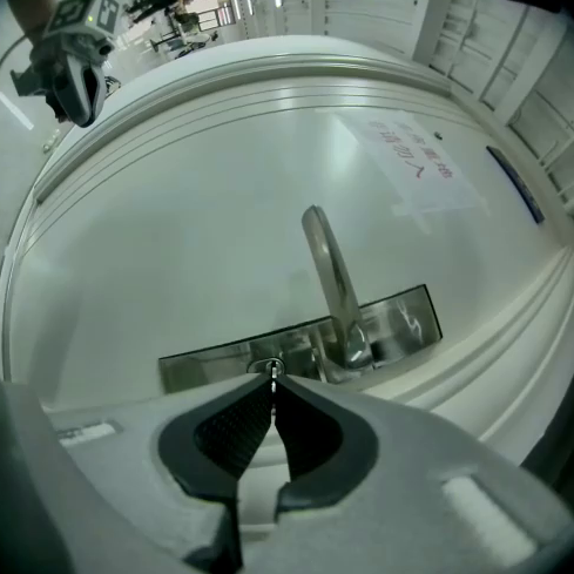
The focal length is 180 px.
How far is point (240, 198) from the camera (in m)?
0.232
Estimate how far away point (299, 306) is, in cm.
18.5
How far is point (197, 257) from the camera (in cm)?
21.2
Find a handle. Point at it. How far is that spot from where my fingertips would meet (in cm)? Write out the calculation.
Where the fingertips would meet: at (263, 366), depth ~ 10.7 cm
Handle: at (330, 278), depth ~ 13.0 cm
Ahead = object depth - fingertip depth = 13.0 - 10.7 = 2.3 cm
Right of the fingertips ~ 4.9 cm
Down from the fingertips ~ -5.6 cm
Distance = sqrt(ahead**2 + right**2 + down**2) = sqrt(2.3**2 + 4.9**2 + (-5.6)**2) = 7.8 cm
